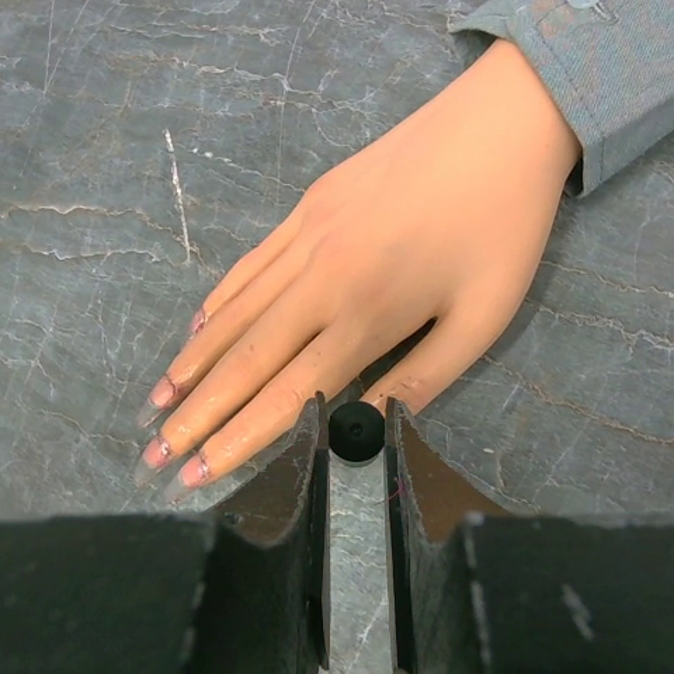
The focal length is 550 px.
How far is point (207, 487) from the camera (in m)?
0.20
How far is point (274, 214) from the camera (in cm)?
22.3
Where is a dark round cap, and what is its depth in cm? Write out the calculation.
Pixel: (358, 421)
Endpoints: (356, 402), (356, 464)
Size in pixels = 464 − 402 = 62 px
True size ≈ 1.5 cm
Distance = focal length × true size / size in pixels = 550 × 1.5 / 62 = 13.3 cm
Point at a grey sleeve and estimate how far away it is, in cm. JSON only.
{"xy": [626, 66], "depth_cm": 16.1}
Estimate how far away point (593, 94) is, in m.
0.16
